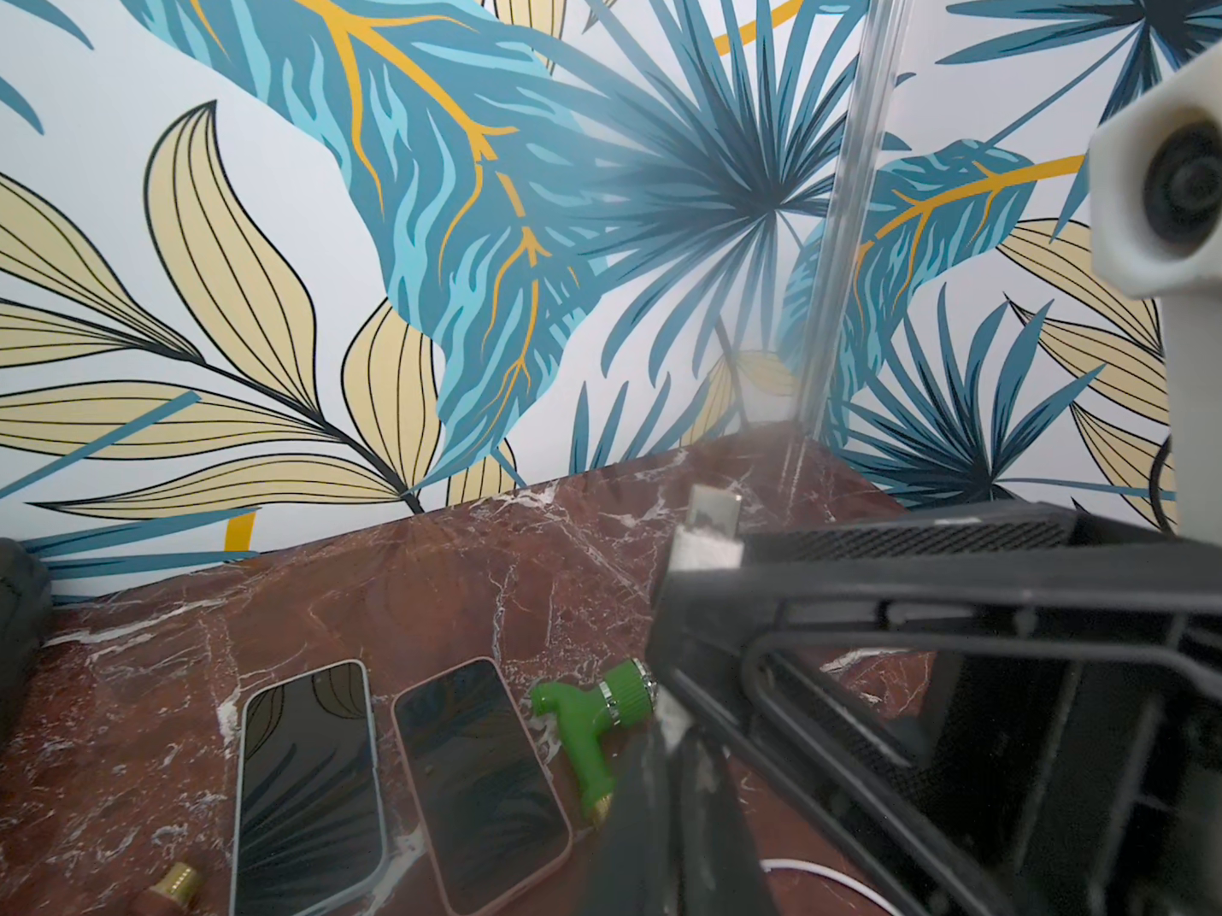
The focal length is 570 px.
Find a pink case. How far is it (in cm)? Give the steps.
Position in the image: (478, 783)
Opposite edges: (427, 680), (519, 894)
Apparent span = sqrt((519 - 427)^2 + (894 - 680)^2) = 233 px
Physical span ≈ 14.7 cm
Distance = focal length * physical span / apparent span = 570 * 14.7 / 233 = 36.0 cm
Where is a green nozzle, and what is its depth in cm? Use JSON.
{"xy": [594, 718], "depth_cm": 39.0}
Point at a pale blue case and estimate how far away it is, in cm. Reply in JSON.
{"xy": [307, 795], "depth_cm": 34.4}
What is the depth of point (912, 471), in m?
0.730
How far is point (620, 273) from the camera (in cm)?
61.7
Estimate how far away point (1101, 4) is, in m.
0.479
